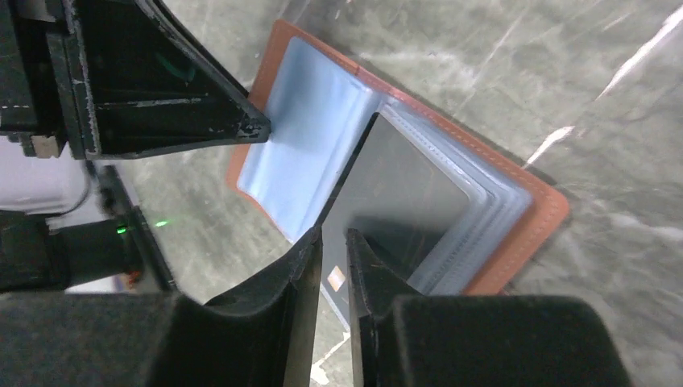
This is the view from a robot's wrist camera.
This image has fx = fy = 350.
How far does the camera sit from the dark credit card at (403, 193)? about 5.2 inches
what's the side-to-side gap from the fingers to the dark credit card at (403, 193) right: 1.1 inches
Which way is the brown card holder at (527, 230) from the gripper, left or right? right
